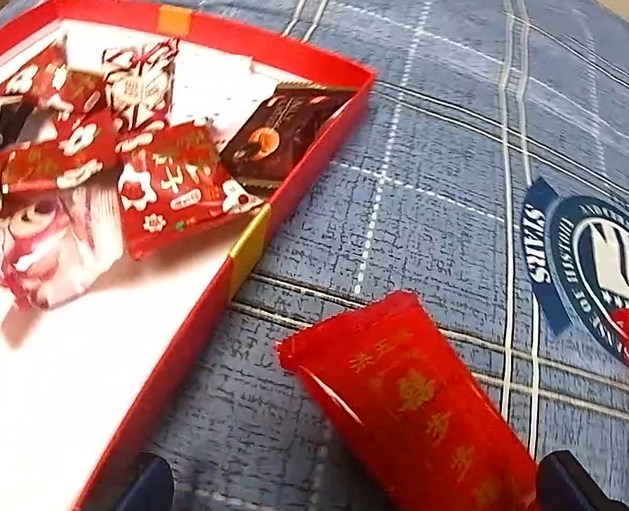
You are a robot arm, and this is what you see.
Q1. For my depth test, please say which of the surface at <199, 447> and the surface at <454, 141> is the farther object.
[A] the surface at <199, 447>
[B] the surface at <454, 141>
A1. B

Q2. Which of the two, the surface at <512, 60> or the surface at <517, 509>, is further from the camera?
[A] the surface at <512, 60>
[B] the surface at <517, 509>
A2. A

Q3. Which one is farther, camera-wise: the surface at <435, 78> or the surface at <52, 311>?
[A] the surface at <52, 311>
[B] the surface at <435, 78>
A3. B

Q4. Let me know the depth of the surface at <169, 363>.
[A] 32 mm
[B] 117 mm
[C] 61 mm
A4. B

